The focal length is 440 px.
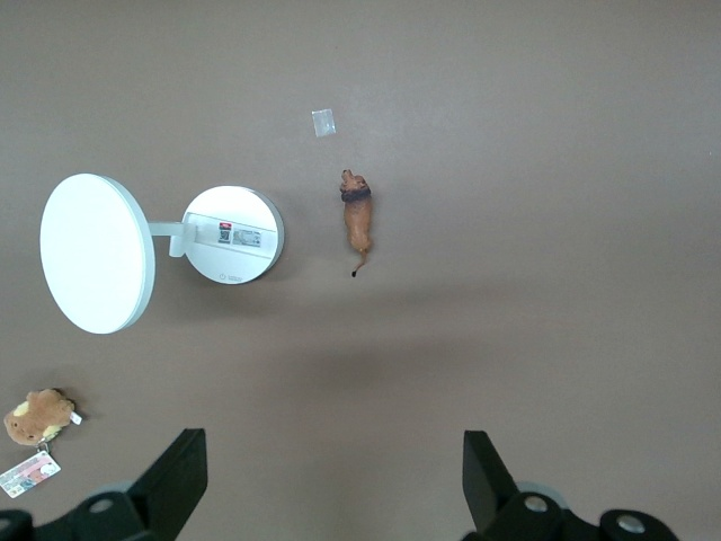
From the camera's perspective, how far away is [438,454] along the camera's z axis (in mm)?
600

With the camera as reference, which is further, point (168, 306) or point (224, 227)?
point (168, 306)

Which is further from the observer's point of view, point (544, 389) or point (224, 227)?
point (544, 389)

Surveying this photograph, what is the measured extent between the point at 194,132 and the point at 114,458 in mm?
463

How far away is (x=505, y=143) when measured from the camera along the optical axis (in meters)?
0.527

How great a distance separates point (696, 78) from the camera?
1.671 feet

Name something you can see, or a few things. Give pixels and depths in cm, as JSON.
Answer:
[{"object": "tag", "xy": [30, 473], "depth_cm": 60.7}]

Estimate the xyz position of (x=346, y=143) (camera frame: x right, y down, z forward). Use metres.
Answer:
(-0.021, -0.160, 0.531)

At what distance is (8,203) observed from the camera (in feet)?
1.809

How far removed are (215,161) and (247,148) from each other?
0.141 feet

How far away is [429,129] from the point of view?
0.526 m

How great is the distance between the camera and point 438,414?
1.934 ft

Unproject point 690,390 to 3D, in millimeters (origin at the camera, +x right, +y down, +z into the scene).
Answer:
(434, 153, 576)

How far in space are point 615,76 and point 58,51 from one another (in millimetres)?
664

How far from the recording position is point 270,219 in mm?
515

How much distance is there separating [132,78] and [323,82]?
232 mm

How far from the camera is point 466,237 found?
54.8 cm

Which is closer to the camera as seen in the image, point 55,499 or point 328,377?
point 328,377
